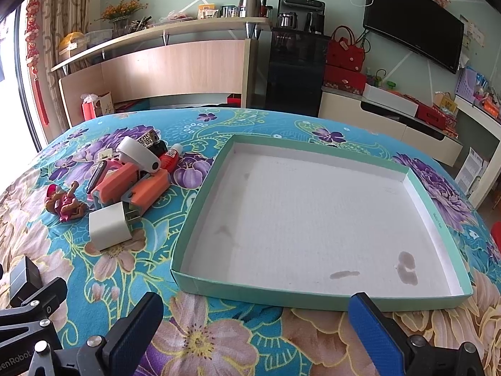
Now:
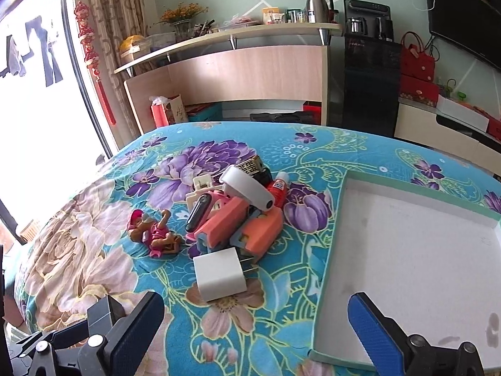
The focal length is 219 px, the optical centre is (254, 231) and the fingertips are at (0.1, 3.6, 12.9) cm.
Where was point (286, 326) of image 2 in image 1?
[162, 263]
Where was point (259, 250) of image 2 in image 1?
[143, 203]
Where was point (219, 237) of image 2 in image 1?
[110, 194]
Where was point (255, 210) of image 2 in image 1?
[145, 174]
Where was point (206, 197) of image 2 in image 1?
[103, 163]
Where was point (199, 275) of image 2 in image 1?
[91, 226]
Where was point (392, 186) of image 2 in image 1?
[279, 146]
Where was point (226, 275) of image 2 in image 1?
[111, 223]
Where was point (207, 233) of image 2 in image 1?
[100, 190]
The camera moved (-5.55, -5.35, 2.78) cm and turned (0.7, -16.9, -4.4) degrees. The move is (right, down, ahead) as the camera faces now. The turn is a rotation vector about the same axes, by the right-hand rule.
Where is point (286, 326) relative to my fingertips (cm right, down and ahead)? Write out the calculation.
Match in image 1: (162, 263)
Lens distortion: too large to triangulate
Estimated depth ≈ 17.2 cm
Right of the camera ≈ 2.8 cm
Down from the camera ≈ 8.1 cm
Offset = (right, down, depth) - fingertips = (2.8, 8.1, 17.2) - (0.1, 3.6, 12.9) = (2.7, 4.5, 4.3) cm
Would closing now pinch that exact spot? no
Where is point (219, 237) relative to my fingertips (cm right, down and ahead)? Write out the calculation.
Match in image 1: (110, 194)
Lens distortion: too large to triangulate
Estimated depth ≈ 21.2 cm
Right of the camera = (x - centre x) × depth / focal length = (219 - 254) × 21.2 / 219 = -3.4 cm
Down from the camera = (y - centre y) × depth / focal length = (237 - 231) × 21.2 / 219 = 0.6 cm
Offset = (right, down, depth) - fingertips = (-3.4, 0.6, 21.2) - (0.1, 3.6, 12.9) = (-3.5, -3.0, 8.3) cm
Would closing now pinch that exact spot? no
